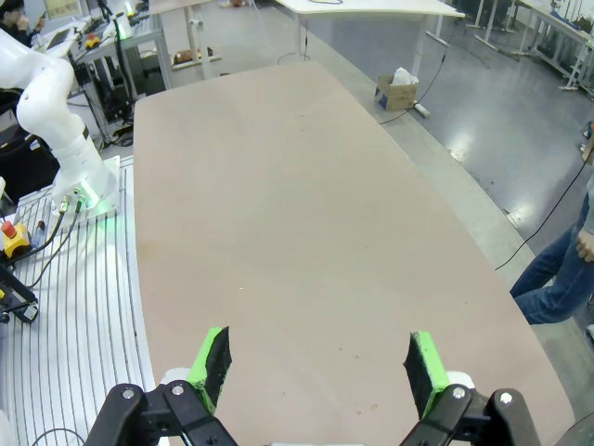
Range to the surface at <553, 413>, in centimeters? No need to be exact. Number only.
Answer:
37
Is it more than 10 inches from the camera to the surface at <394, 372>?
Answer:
yes
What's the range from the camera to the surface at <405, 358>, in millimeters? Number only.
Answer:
451
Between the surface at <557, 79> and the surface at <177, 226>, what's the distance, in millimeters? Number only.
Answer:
5043
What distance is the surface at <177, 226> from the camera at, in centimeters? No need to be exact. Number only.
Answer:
60
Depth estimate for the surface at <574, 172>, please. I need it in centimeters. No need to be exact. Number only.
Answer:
204
